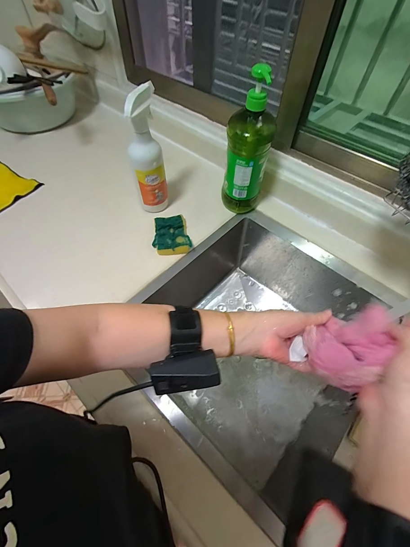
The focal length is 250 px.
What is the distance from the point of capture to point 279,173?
589 mm

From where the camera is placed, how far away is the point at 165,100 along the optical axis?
0.710 meters

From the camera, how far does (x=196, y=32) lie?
0.597 metres

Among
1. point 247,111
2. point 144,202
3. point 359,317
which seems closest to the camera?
point 359,317

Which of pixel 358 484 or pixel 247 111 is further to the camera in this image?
pixel 247 111

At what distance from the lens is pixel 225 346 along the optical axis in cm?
29.9

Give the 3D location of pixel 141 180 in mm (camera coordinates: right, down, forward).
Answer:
(-132, -193, 521)

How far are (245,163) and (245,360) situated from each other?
1.437ft

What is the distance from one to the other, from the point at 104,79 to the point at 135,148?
52.9 cm

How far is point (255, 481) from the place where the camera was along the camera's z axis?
0.473m

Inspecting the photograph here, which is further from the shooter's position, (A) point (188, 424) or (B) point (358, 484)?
(A) point (188, 424)

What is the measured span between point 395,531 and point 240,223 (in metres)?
0.524

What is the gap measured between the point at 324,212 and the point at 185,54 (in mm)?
793

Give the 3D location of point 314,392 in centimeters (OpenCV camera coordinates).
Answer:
(23.6, 25.8, 54.3)

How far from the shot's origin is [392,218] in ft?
1.656

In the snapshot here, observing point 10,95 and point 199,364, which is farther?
point 10,95

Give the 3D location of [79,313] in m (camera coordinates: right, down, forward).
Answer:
(-0.129, 0.042, 0.259)

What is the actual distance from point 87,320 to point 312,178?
54.5cm

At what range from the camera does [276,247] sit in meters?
0.596

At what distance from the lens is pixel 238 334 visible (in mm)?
305

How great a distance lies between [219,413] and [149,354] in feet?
1.122

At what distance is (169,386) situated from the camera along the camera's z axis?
0.256 m

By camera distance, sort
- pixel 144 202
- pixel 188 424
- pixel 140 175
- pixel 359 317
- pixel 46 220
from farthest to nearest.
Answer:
pixel 46 220
pixel 144 202
pixel 140 175
pixel 188 424
pixel 359 317
